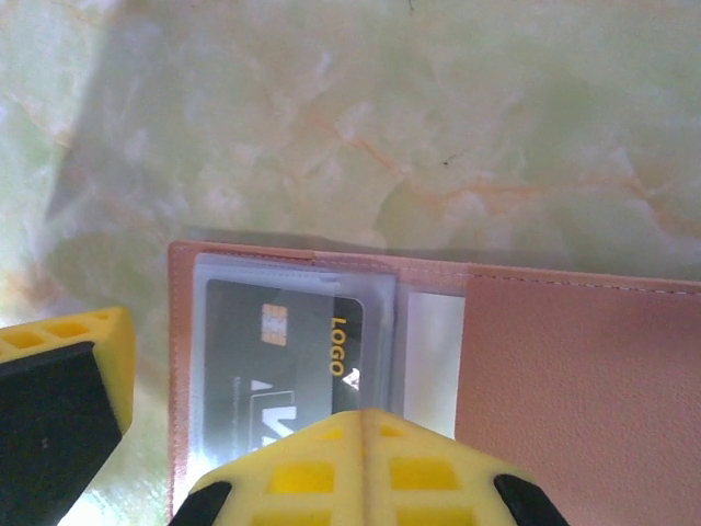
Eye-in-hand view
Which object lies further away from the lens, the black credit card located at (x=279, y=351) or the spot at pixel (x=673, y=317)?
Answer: black credit card located at (x=279, y=351)
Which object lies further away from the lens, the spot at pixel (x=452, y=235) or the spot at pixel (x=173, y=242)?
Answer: spot at pixel (x=173, y=242)
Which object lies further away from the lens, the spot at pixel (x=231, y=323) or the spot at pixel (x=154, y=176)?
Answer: spot at pixel (x=154, y=176)
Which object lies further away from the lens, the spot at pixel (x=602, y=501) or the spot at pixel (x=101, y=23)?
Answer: spot at pixel (x=101, y=23)
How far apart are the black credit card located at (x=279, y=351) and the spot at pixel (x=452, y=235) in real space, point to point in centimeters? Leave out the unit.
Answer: 6.0
